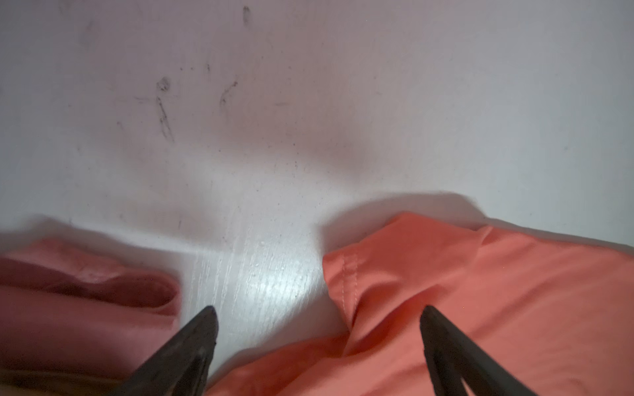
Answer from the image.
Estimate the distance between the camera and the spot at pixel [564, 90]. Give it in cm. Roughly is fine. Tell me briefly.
It's about 13 cm away.
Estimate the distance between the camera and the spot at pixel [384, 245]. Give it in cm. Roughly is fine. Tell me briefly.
It's about 12 cm away.
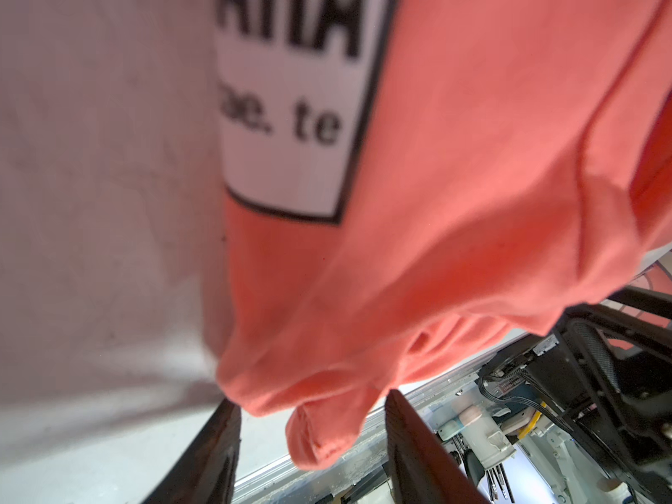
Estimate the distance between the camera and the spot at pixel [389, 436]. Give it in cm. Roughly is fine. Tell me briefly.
It's about 9 cm away.
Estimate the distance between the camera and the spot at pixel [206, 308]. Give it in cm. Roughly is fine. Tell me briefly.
It's about 6 cm away.
